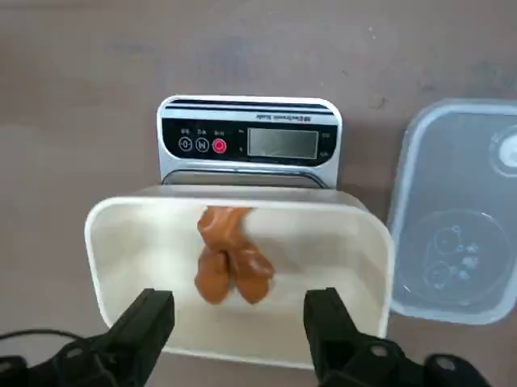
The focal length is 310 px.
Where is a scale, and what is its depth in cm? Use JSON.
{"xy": [249, 141], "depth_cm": 24.6}
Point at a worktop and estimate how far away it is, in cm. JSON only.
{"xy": [73, 106], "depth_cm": 27.7}
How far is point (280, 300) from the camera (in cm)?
26.3
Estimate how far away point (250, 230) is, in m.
0.249
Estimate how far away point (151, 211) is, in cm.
25.8
